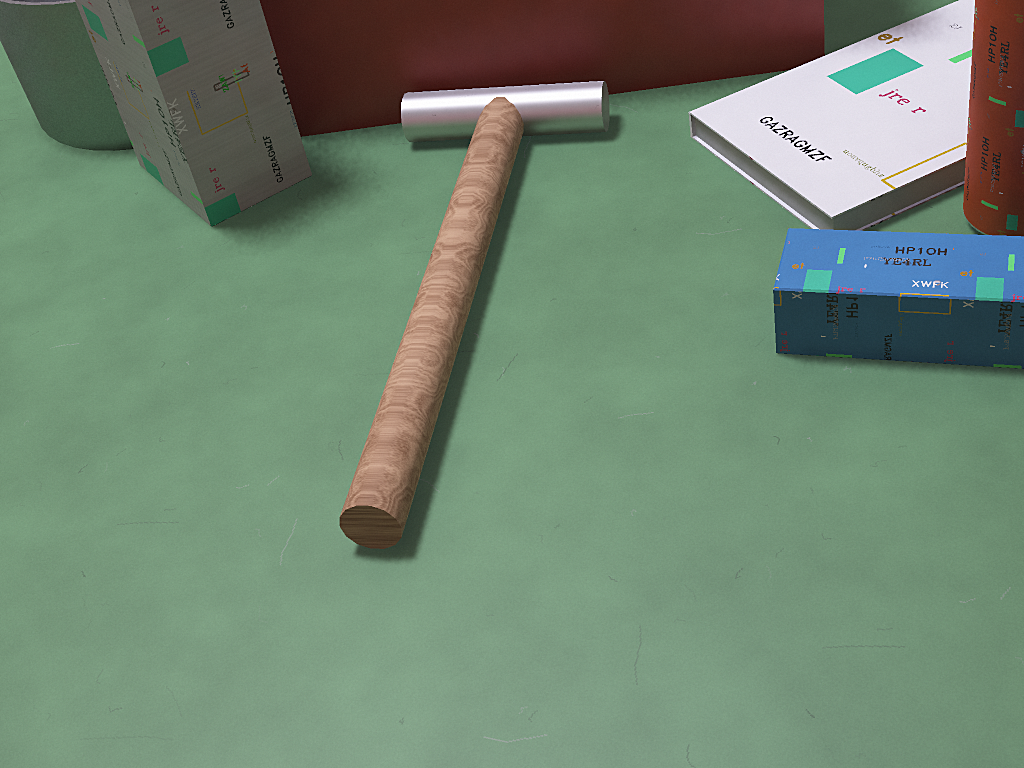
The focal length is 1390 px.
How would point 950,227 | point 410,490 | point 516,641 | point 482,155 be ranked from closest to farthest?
point 516,641 < point 410,490 < point 950,227 < point 482,155

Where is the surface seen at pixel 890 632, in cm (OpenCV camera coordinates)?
(12.9, 8.5, 47.6)

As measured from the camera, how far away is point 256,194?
2.455 ft

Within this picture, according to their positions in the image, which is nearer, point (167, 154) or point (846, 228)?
point (846, 228)

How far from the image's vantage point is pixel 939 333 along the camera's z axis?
22.09 inches

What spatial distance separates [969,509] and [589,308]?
200 millimetres

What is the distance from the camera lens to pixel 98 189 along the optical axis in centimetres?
79.2

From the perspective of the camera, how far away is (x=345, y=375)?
2.065ft

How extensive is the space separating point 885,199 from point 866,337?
10.2 centimetres

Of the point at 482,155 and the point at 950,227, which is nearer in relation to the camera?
the point at 950,227

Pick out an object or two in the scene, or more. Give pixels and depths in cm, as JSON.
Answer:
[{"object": "hammer", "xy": [451, 278], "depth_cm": 63.0}]

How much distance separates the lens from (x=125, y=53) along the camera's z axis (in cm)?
70.8

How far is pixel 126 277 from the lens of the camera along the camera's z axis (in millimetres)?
719

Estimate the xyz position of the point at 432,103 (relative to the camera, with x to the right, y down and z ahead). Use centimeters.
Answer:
(-4.3, -15.2, 75.3)

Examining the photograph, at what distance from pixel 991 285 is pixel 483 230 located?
0.773 feet

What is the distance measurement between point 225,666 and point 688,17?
430 millimetres

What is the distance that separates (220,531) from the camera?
0.567 meters

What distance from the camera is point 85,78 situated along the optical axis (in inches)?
31.12
